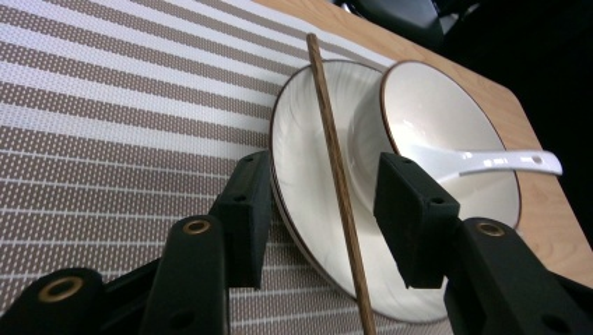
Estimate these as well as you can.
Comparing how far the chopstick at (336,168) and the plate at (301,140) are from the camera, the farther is the plate.
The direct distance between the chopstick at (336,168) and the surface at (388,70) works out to 0.06 metres.
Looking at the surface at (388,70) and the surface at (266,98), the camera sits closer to the surface at (388,70).
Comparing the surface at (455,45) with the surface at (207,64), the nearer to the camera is the surface at (207,64).
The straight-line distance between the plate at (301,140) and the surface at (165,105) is 0.09 metres.
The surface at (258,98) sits 0.21 metres from the camera.
